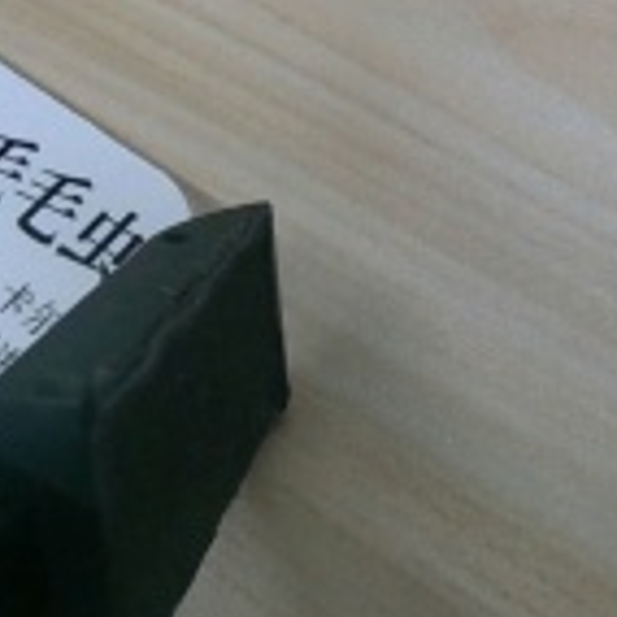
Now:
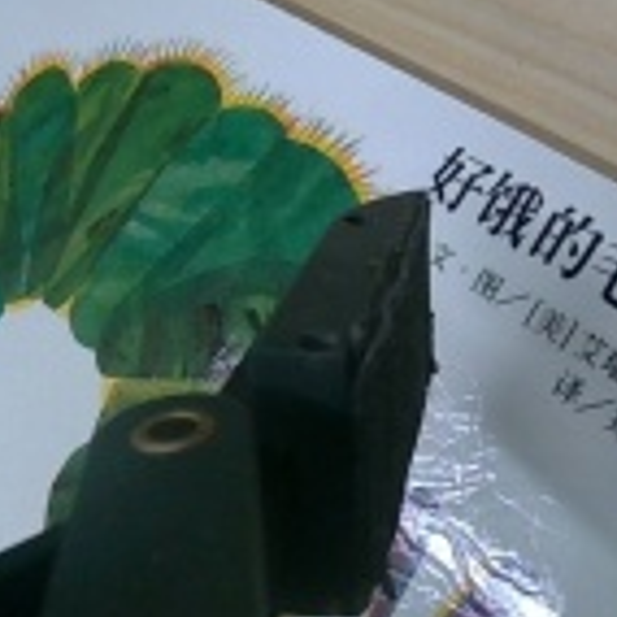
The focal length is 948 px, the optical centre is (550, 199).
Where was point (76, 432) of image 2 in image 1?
out of view
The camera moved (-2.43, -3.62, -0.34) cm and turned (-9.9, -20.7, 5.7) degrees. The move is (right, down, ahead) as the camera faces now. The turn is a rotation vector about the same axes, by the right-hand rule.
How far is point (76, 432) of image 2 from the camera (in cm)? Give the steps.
Match in image 1: out of view, so can't triangulate
Depth by eye ≈ 14.5 cm
